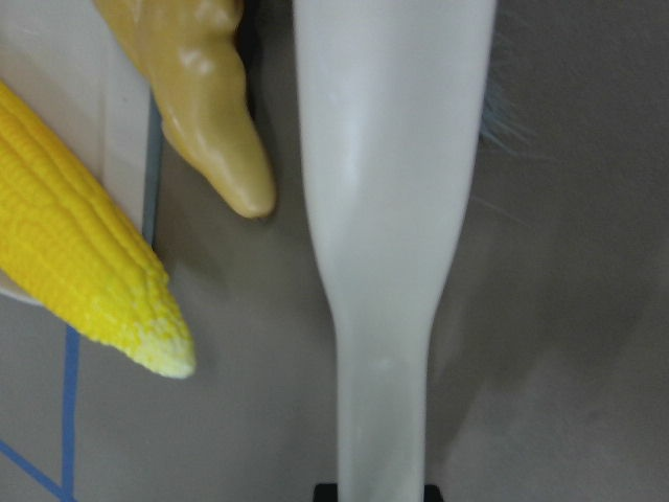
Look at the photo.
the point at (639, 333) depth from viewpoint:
132 mm
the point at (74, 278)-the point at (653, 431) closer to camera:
the point at (653, 431)
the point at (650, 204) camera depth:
124 mm
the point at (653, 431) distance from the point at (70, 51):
247 mm
